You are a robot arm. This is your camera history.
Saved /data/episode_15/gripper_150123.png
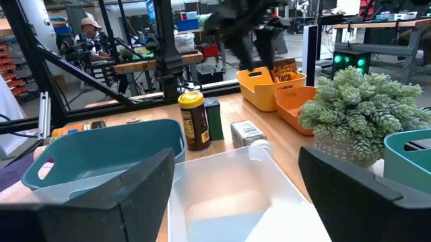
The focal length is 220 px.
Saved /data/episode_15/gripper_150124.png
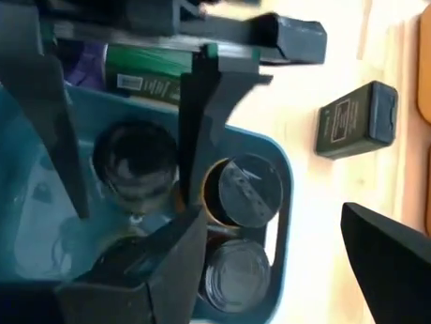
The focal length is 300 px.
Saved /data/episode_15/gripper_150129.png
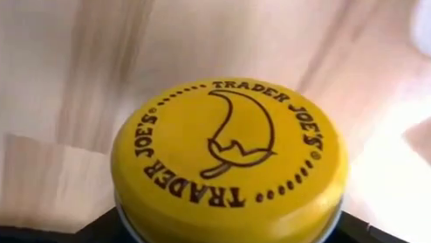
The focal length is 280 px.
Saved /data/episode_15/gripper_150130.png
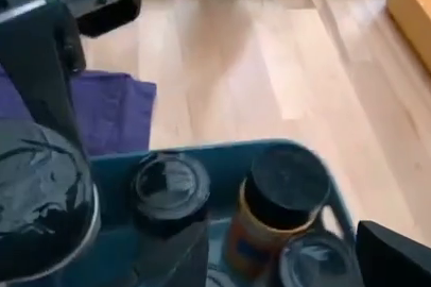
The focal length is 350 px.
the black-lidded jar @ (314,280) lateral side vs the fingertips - right
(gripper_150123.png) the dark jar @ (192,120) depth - 0.413 meters
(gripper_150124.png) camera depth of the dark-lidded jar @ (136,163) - 0.163 meters
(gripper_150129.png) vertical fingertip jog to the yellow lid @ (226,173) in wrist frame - up by 0.031 meters
